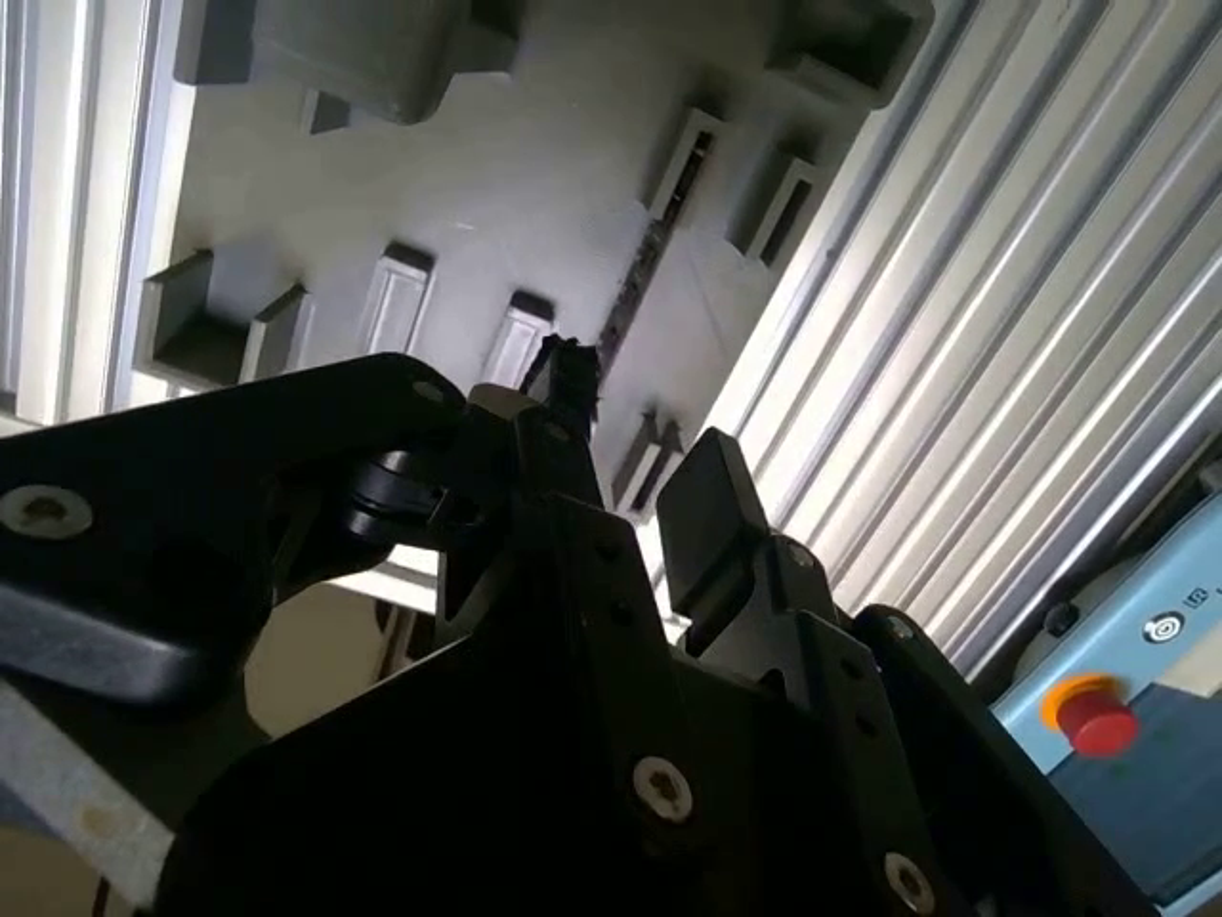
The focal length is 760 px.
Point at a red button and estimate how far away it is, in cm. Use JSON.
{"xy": [1096, 721], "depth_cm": 32.2}
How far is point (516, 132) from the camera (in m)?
0.252
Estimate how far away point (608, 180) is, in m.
0.261
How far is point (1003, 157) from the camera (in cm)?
26.9
